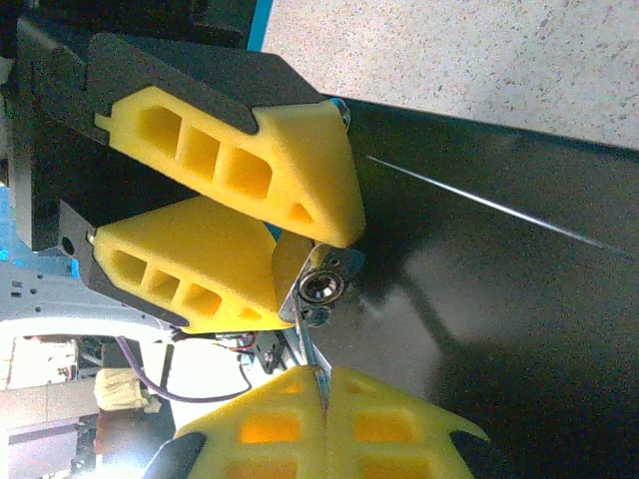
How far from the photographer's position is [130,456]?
3.200 metres

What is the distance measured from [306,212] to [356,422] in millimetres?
49

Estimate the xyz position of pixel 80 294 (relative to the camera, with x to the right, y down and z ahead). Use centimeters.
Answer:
(-25.2, 5.4, 40.6)

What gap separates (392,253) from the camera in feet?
0.358

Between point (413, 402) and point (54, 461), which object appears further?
point (54, 461)

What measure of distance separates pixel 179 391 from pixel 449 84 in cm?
96.9

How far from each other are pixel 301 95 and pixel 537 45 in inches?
9.17

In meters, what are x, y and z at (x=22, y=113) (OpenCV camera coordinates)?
(-0.075, -0.033, 0.097)

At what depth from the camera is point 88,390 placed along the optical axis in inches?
190.27

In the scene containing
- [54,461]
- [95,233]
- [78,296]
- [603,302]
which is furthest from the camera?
[54,461]

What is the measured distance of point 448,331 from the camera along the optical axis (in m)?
0.092

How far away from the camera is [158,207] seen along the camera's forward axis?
12.5 centimetres

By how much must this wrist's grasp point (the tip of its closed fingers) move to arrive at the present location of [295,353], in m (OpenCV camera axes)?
(-0.035, 0.107, 0.410)

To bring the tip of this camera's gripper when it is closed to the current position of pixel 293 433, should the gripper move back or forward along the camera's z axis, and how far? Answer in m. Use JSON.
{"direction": "back", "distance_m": 0.021}

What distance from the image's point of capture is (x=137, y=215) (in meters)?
0.119

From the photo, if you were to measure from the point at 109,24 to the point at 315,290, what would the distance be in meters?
0.086

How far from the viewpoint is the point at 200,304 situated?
11.8 cm

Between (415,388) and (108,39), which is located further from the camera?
(415,388)

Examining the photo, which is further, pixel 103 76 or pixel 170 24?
pixel 170 24

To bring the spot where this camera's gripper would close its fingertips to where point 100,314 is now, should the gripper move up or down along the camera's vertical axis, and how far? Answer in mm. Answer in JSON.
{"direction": "down", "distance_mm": 43}

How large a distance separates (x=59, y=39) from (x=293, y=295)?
8.0 cm

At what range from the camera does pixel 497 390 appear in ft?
0.265

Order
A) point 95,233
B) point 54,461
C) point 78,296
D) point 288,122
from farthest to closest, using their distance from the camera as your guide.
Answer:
point 54,461, point 78,296, point 95,233, point 288,122

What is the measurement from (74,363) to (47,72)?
20.446 feet

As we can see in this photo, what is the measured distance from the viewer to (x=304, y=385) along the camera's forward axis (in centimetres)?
8.0

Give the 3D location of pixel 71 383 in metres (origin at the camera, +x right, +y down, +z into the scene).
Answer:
(-3.113, 1.749, 4.822)

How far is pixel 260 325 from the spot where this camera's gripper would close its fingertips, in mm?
32
